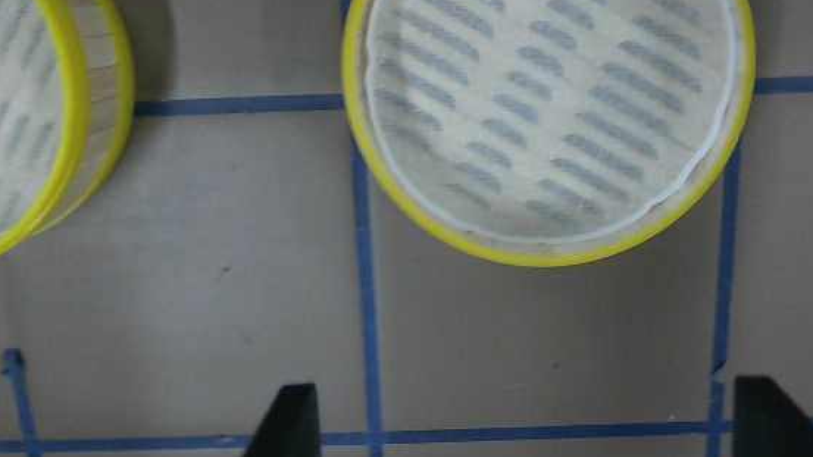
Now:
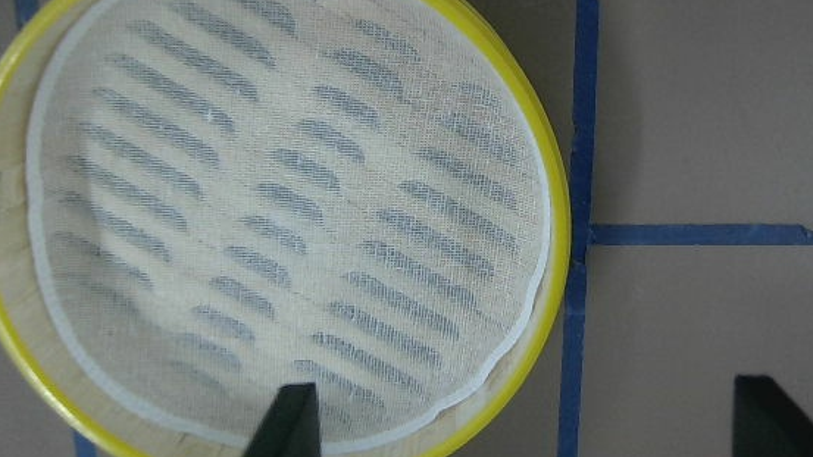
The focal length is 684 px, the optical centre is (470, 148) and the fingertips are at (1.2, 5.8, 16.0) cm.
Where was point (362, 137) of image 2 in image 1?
[594, 10]
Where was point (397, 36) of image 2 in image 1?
out of view
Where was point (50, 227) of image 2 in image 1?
[375, 84]
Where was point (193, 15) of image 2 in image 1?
out of view
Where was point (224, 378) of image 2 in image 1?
[489, 195]
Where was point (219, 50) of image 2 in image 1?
out of view
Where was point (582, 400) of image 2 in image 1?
[739, 216]
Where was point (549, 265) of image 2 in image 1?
[737, 88]
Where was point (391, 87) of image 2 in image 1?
out of view
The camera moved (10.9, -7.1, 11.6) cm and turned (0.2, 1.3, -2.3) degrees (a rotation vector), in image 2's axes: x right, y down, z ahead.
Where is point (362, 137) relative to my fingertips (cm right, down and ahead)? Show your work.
Match in image 1: (594, 10)
Lens distortion: small
With the camera's turn undone = (594, 10) rotated by (-0.2, -1.3, 2.3) degrees = (583, 18)
Shift in x = 583 − 362 = 221 px
Pixels from centre = 583 − 470 = 113 px
Depth = (focal length × move right − pixels from centre × move ahead) / shift = (684 × 10.9 − 113 × 11.6) / 221 = (7455.6 − 1310.8) / 221 = 6144.8 / 221 = 27.8 cm
Right of the camera = (x − centre x) × depth / focal length = (362 − 470) × 27.8 / 684 = -4.4 cm
Down from the camera = (y − centre y) × depth / focal length = (137 − 148) × 27.8 / 684 = -0.4 cm
Offset = (right, down, depth) − fingertips = (-4.4, -0.4, 27.8) − (1.2, 5.8, 16.0) = (-5.6, -6.2, 11.8) cm
Between the fingers? no
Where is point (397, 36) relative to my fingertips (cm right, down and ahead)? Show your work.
Match in image 1: out of view, so can't triangulate
Estimated depth ≈ 26.8 cm
Right of the camera = (x − centre x) × depth / focal length = (397 − 470) × 26.8 / 684 = -2.9 cm
Down from the camera = (y − centre y) × depth / focal length = (36 − 148) × 26.8 / 684 = -4.4 cm
Offset = (right, down, depth) − fingertips = (-2.9, -4.4, 26.8) − (1.2, 5.8, 16.0) = (-4.1, -10.2, 10.8) cm
Between the fingers? no
